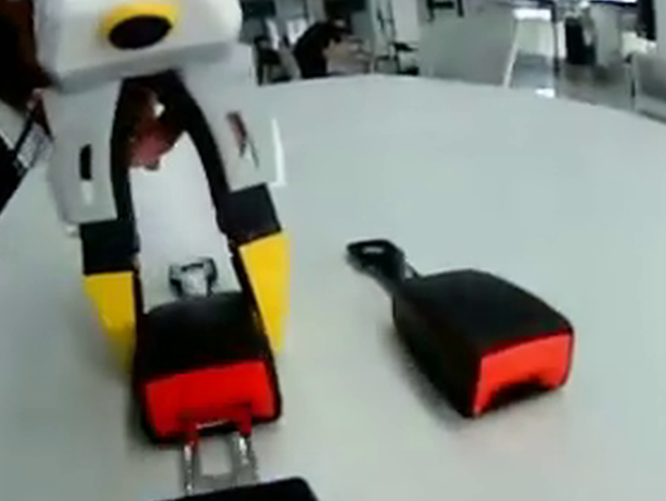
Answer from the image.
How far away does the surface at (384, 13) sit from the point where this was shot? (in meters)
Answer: 5.607 meters.
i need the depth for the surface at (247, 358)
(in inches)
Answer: 6.4 inches.
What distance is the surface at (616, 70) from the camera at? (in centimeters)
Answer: 470.1 centimeters.
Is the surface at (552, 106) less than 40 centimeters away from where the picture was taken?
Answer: No.
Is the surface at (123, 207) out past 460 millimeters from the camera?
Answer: No.
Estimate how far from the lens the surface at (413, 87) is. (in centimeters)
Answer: 116.9 centimeters.
